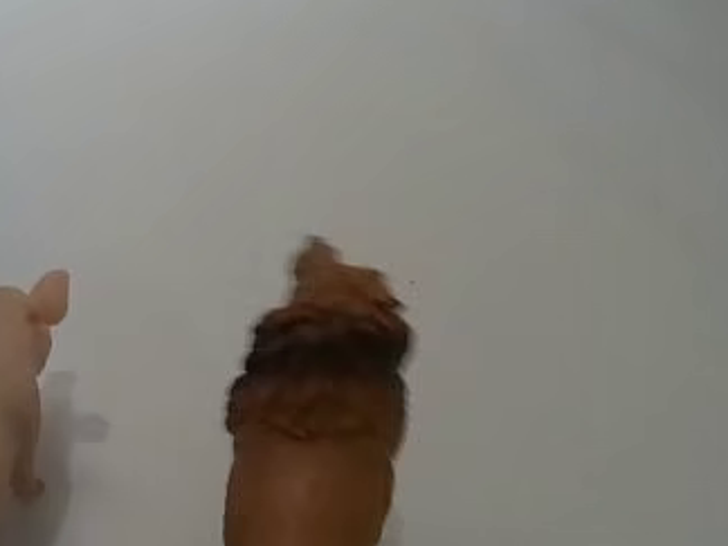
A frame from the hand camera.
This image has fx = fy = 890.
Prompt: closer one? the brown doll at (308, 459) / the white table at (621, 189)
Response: The brown doll is closer to the camera.

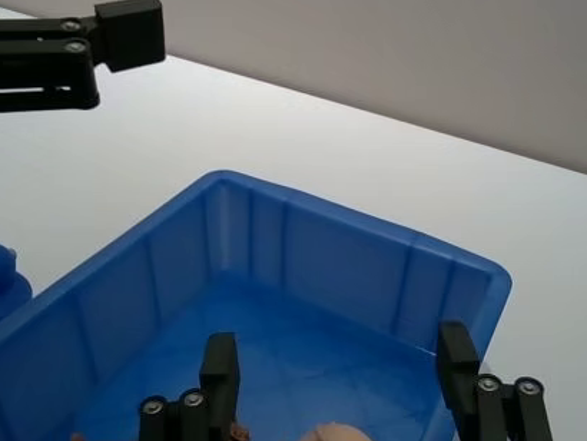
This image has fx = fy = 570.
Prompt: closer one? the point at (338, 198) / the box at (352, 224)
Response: The box at (352, 224) is closer to the camera.

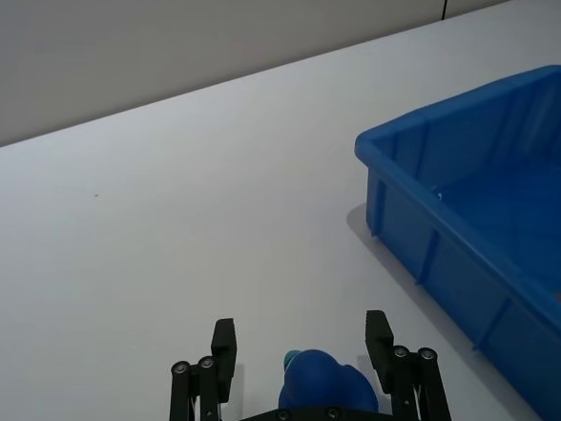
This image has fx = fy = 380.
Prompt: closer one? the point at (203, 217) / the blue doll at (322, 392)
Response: The blue doll at (322, 392) is closer to the camera.

